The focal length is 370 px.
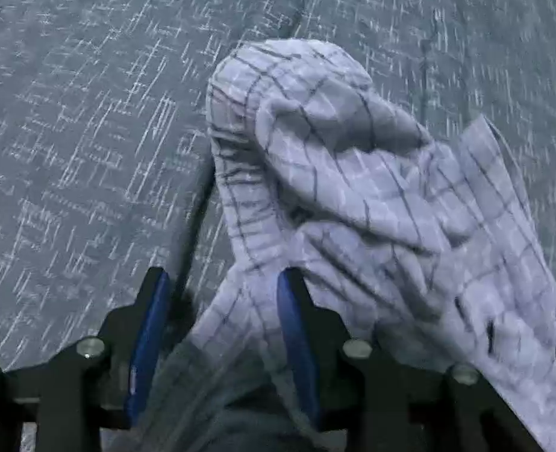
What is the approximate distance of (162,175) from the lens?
5.87 inches

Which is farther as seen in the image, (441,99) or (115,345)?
(441,99)

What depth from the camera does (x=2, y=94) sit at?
155mm

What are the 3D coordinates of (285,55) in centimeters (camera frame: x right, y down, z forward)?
(0.4, -5.7, 11.6)

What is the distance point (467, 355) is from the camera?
0.385 ft

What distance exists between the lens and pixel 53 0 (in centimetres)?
18.2

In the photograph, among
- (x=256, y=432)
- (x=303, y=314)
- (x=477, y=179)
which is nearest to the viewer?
(x=303, y=314)

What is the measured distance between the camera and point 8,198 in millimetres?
139

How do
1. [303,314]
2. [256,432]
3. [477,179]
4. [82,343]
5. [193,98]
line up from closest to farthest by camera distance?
[82,343], [303,314], [256,432], [477,179], [193,98]

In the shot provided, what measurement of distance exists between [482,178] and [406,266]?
6.4cm

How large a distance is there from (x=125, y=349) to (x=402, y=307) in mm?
84

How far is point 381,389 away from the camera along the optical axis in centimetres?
7.0

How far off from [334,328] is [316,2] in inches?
7.65

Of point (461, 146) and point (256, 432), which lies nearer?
point (256, 432)

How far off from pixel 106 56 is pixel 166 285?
13.5 centimetres

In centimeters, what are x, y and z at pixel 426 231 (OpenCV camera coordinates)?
(4.8, 0.3, 11.3)

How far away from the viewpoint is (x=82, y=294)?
13.2cm

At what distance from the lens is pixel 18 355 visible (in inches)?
4.69

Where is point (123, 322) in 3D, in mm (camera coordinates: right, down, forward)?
(-39, 26, 88)

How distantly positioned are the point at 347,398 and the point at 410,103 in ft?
0.497

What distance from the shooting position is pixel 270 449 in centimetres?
12.0

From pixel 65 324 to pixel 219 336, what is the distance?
2.49 inches
